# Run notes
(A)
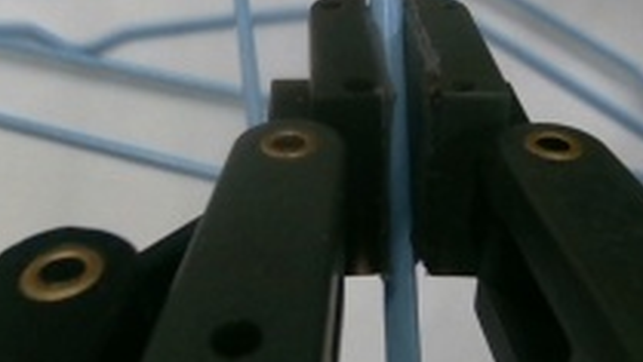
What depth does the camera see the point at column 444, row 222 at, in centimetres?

9.0

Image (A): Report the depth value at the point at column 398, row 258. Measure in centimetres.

9.8

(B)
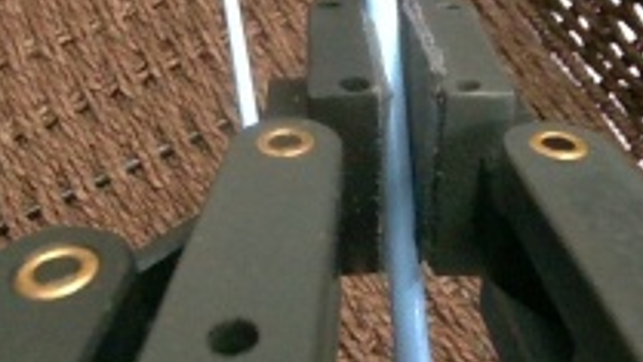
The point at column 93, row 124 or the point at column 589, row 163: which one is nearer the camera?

point at column 589, row 163

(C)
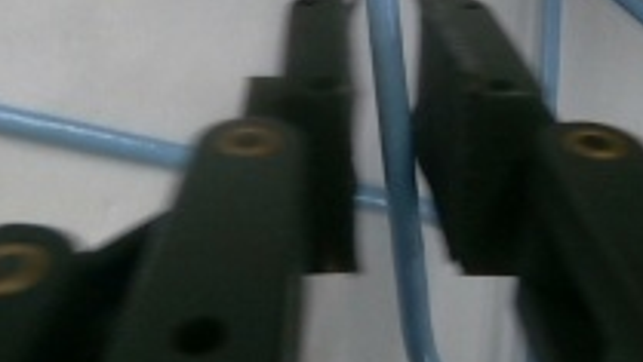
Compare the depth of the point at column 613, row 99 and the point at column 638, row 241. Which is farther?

point at column 613, row 99

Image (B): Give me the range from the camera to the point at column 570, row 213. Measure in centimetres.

6.8

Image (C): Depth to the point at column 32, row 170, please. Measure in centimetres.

11.7

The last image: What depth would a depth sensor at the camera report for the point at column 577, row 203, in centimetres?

6.6

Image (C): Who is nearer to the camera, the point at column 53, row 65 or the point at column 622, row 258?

point at column 622, row 258

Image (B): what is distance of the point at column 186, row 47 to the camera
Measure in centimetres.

22.6

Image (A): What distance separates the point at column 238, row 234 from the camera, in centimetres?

6.7

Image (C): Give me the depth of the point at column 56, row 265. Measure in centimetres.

6.3

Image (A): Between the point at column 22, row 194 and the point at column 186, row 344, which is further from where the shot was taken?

point at column 22, row 194

